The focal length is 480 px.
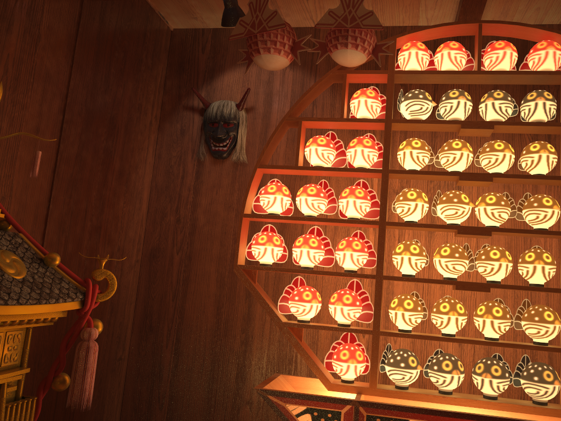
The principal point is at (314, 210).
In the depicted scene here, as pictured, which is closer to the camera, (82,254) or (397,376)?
(397,376)

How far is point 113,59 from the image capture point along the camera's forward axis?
2438 millimetres

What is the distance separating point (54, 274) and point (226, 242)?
1.38 meters

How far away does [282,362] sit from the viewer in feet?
8.47

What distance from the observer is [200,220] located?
2.79 metres

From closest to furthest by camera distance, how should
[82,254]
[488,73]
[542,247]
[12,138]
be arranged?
[12,138] < [488,73] < [82,254] < [542,247]

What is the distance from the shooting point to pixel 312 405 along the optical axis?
5.90ft

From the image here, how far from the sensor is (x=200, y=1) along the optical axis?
2707 mm

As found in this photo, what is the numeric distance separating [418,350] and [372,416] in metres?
0.79

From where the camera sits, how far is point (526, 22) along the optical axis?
8.71 ft

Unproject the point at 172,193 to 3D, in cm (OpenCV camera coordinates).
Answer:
(-83, -10, 284)

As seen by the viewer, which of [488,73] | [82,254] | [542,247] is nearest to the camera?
[488,73]

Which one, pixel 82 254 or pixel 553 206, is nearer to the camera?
pixel 553 206

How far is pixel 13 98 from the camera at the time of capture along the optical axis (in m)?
1.83

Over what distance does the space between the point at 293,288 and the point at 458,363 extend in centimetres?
73

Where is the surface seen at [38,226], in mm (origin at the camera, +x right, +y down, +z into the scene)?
(-1132, 64, 1988)

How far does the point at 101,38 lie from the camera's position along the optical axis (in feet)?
7.64

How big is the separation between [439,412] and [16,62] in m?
2.03

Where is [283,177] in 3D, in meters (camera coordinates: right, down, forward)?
(-0.18, -0.19, 2.75)

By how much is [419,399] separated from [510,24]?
1578mm

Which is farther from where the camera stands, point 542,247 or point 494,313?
point 542,247

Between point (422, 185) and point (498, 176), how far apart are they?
687 mm

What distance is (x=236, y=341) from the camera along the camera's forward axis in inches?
104
